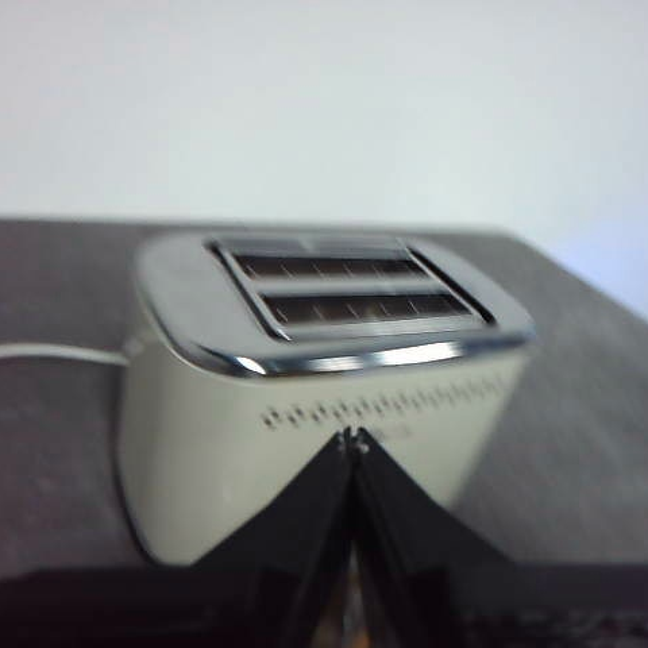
Operator: Would you say the toaster is less than 20 in from the gripper's fingertips? Write 1 for yes and 0 for no.
Robot: 1
